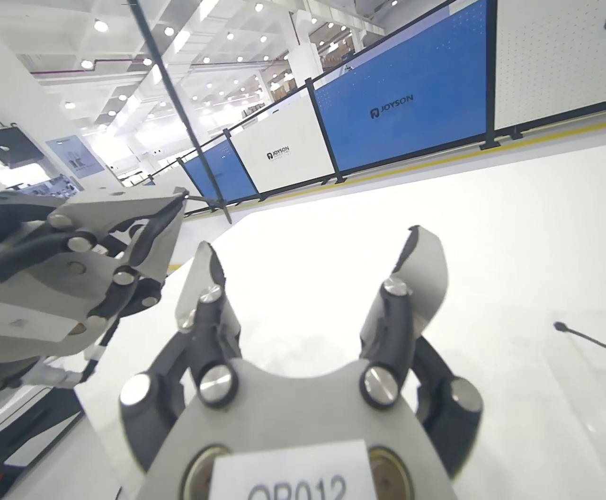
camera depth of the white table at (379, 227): 0.381 m
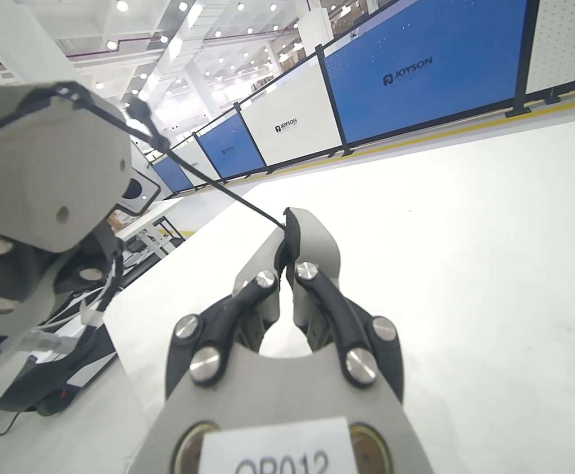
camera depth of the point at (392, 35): 1.704 m
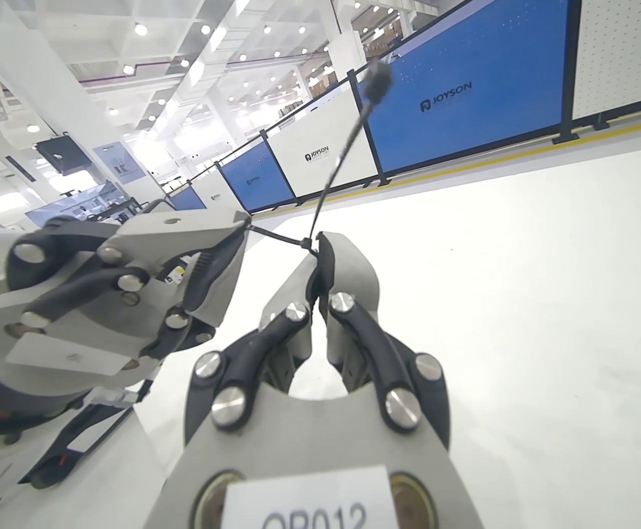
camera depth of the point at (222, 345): 0.358 m
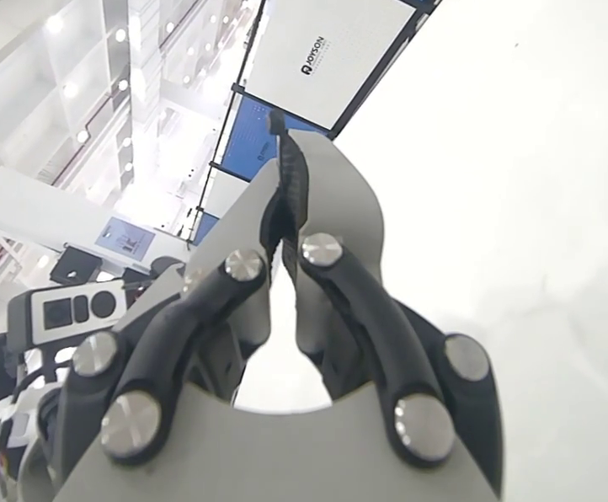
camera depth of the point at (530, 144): 0.213 m
